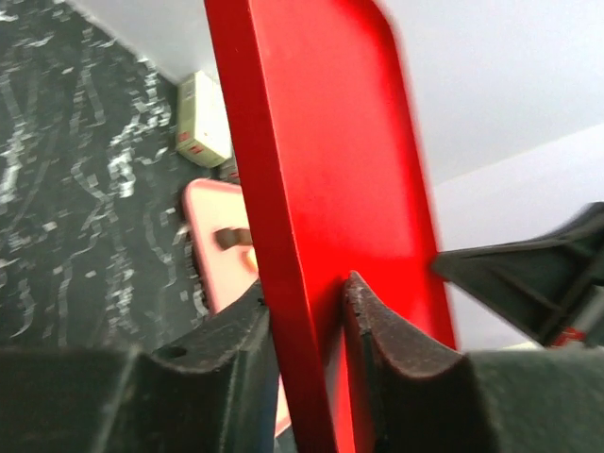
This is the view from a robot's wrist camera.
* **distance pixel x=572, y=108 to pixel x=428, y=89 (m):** 0.298
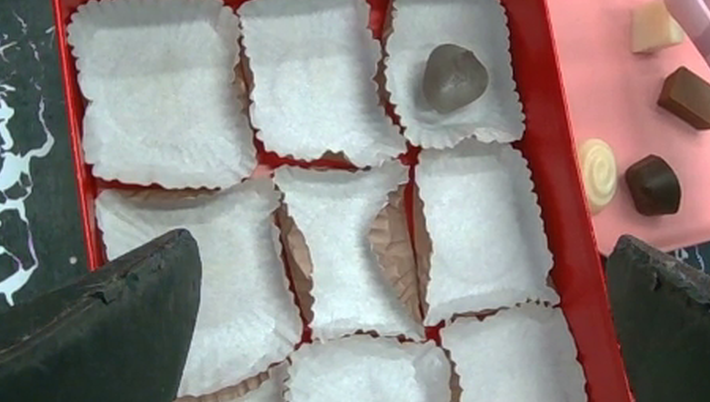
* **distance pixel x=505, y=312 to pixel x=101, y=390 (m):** 0.239
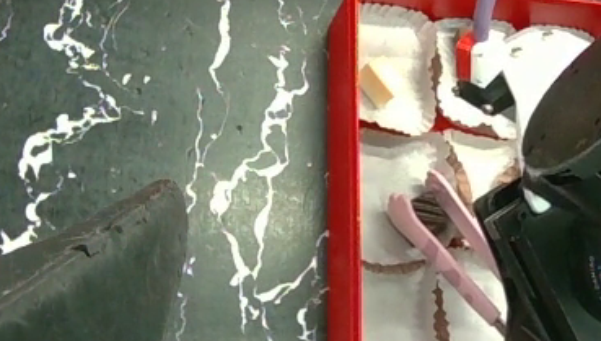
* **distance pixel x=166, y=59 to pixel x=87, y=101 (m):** 0.053
